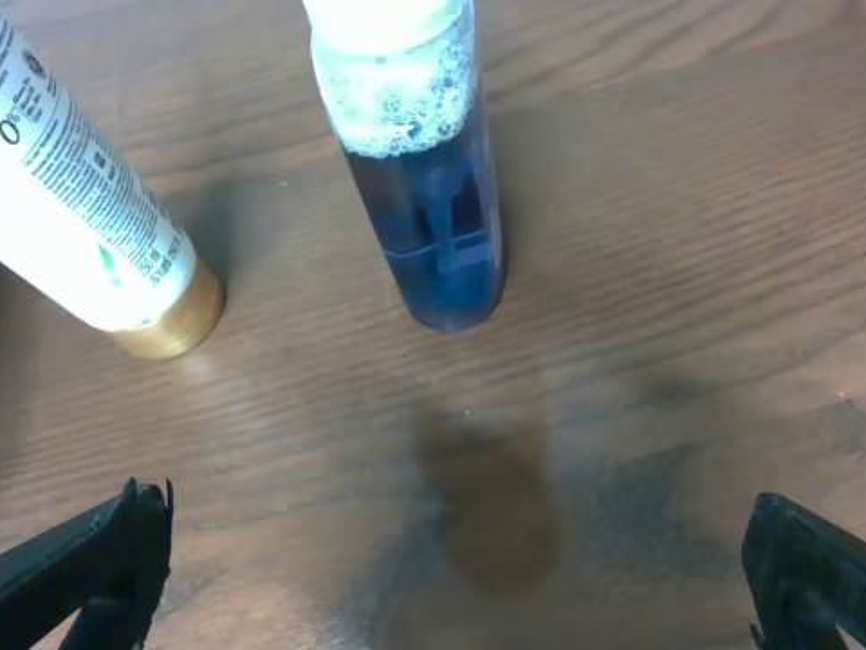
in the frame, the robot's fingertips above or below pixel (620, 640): above
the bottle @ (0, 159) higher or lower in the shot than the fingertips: higher
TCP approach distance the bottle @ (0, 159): 8.6 cm
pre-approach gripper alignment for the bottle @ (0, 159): left 12.2 cm and up 4.6 cm
